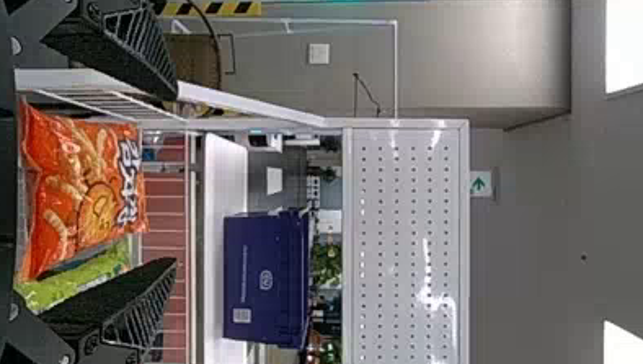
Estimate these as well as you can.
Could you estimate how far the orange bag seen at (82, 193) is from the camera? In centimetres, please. 37.5 cm.
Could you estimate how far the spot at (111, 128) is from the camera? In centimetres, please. 44.9 cm.
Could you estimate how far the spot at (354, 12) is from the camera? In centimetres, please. 219.3 cm.
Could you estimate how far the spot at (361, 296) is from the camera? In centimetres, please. 66.9 cm.
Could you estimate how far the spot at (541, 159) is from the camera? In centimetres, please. 244.5 cm.
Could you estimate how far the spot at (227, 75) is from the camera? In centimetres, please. 223.4 cm.
